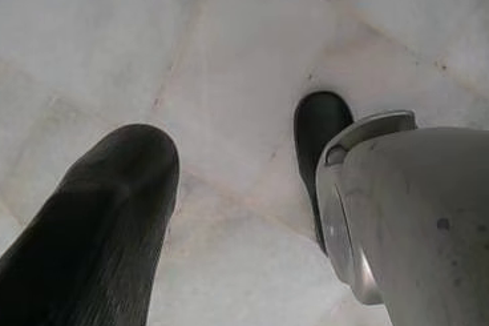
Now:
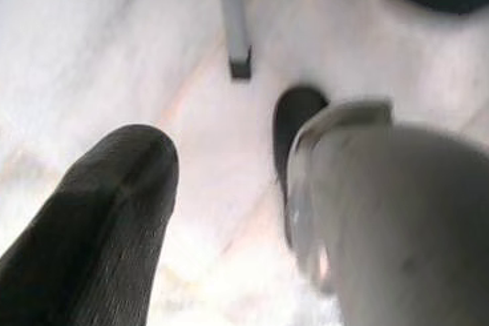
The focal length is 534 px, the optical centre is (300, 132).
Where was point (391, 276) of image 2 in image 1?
moved
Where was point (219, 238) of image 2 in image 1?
[265, 146]
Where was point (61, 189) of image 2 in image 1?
on the gripper
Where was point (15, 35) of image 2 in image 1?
out of view
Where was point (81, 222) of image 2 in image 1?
on the gripper
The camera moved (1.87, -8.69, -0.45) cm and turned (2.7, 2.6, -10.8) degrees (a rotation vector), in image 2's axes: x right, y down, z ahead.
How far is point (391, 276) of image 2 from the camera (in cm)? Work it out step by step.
Same point in image 1: it moved, so can't triangulate
Depth by eye ≈ 12.1 cm
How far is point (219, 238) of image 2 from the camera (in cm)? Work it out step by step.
Same point in image 1: (265, 146)
Lens distortion: small
With the camera's turn undone = (265, 146) rotated by (-2.7, -2.6, 10.8) degrees = (236, 162)
Parallax in y = 162 − 238 = -76 px
Pixels from centre = 162 − 132 = 30 px
Depth = (focal length × move down − pixels from centre × move ahead) / parallax = (534 × (-8.69) − 30 × (-0.45)) / (-76) = (-4640.46 − (-13.5)) / (-76) = -4626.96 / (-76) = 60.9 cm
